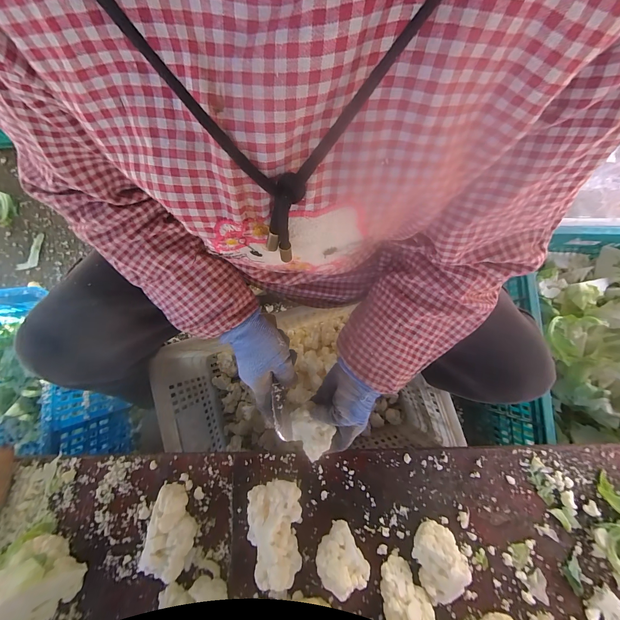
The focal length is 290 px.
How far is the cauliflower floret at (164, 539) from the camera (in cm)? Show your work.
Edges: (183, 484), (156, 579)
Real size ≈ 12.7 cm
Size in pixels = √((183 - 156)² + (579 - 484)²) = 99 px
Depth = focal length · real size / size in pixels = 290 · 12.7 / 99 = 37.2 cm
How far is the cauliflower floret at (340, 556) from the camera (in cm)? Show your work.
Edges: (332, 522), (366, 586)
Real size ≈ 9.2 cm
Size in pixels = √((366 - 332)² + (586 - 522)²) = 72 px
Depth = focal length · real size / size in pixels = 290 · 9.2 / 72 = 37.1 cm
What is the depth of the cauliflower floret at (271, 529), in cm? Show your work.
Edges: (274, 480), (275, 593)
Real size ≈ 14.4 cm
Size in pixels = √((275 - 274)² + (593 - 480)²) = 113 px
Depth = focal length · real size / size in pixels = 290 · 14.4 / 113 = 37.0 cm
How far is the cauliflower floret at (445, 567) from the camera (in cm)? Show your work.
Edges: (418, 526), (458, 597)
Real size ≈ 10.4 cm
Size in pixels = √((458 - 418)² + (597 - 526)²) = 81 px
Depth = focal length · real size / size in pixels = 290 · 10.4 / 81 = 37.2 cm
